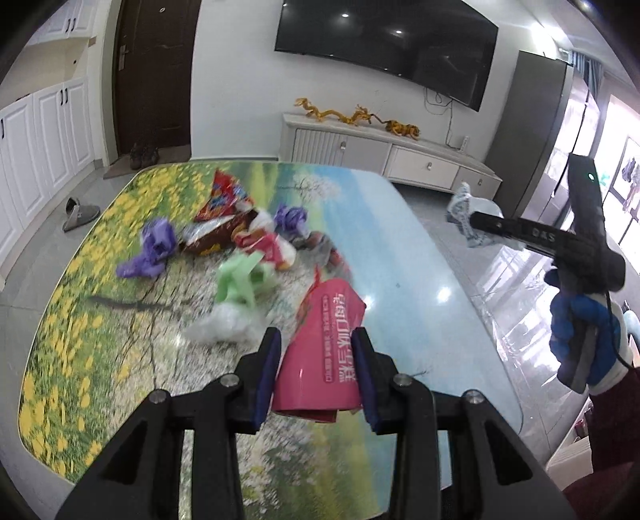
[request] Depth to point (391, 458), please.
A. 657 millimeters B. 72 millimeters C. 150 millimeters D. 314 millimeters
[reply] C. 150 millimeters
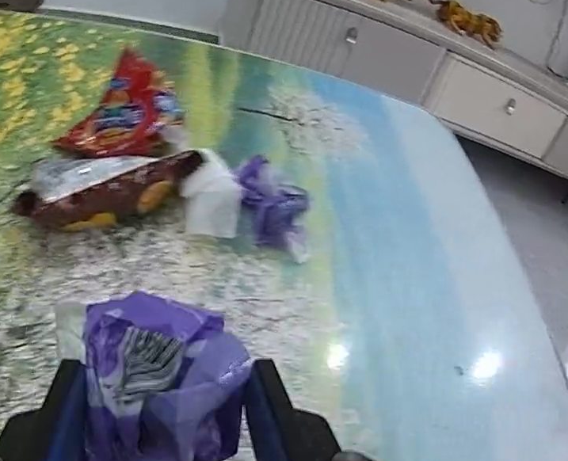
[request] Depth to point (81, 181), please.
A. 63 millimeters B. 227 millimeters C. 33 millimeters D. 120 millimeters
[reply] B. 227 millimeters
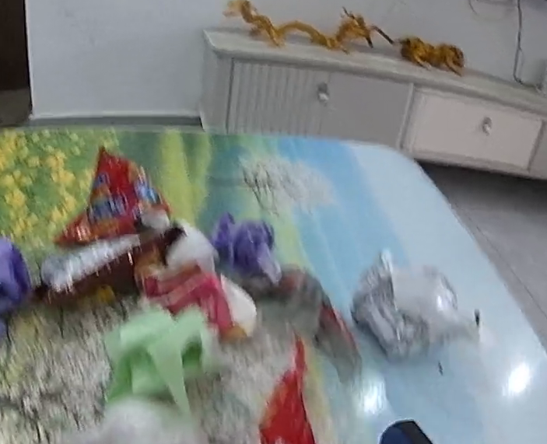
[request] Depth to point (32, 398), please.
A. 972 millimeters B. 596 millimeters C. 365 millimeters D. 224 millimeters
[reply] D. 224 millimeters
